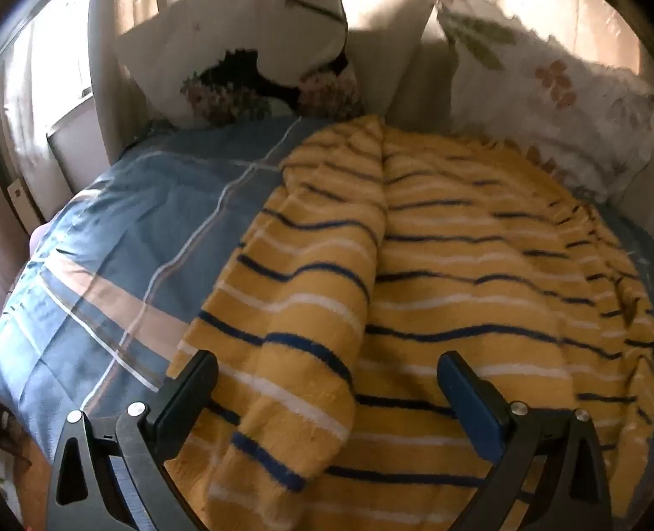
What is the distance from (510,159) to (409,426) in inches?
14.64

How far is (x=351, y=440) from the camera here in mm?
98

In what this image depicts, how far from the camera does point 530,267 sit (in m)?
0.133

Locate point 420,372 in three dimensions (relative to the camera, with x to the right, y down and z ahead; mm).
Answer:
(45, 51, 113)

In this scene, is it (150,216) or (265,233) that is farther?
(150,216)

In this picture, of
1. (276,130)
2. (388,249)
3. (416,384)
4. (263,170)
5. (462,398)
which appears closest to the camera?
(462,398)

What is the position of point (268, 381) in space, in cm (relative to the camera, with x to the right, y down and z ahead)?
(-2.2, 4.3, 8.9)

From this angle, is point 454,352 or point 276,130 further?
point 276,130

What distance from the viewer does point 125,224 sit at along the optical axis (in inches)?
8.27

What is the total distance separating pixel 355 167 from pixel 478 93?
0.254 metres

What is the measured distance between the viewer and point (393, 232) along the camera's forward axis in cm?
18.2

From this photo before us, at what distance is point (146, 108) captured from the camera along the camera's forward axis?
1.132 ft

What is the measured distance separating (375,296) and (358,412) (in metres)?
0.066

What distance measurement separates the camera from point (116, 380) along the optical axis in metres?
0.112

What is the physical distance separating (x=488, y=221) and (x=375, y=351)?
0.128m

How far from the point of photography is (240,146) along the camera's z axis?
0.296m

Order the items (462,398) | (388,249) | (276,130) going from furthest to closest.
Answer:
(276,130) → (388,249) → (462,398)

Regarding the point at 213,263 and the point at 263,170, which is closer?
the point at 213,263

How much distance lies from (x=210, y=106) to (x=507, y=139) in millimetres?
458

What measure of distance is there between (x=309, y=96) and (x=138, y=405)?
15.09 inches

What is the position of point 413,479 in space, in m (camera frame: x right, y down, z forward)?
(0.038, 0.093, 0.081)

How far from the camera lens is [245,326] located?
5.10 inches

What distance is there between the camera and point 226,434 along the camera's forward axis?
0.091 meters
